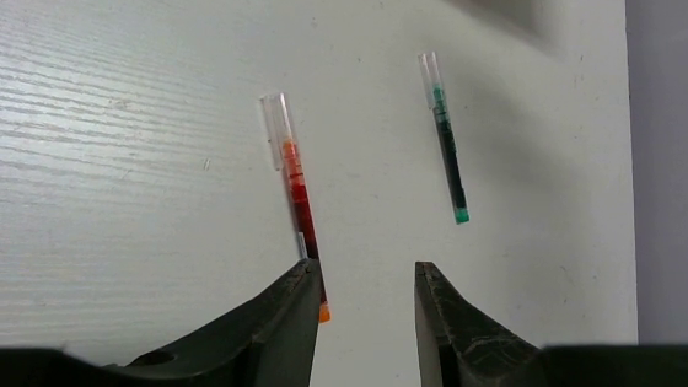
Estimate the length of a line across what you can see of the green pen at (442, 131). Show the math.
Physical size ≈ 14.1 cm
Endpoints: (426, 54), (462, 222)
Size in pixels = sqrt((462 - 426)^2 + (222 - 54)^2) = 172 px
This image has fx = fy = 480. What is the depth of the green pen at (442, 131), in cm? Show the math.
Distance = focal length * physical size / size in pixels = 480 * 14.1 / 172 = 39.3 cm
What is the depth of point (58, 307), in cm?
20.8
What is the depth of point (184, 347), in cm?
8.1
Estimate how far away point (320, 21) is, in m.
0.316
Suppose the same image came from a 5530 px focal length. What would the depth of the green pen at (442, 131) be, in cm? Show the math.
Distance = focal length * physical size / size in pixels = 5530 * 14.1 / 172 = 453.3 cm
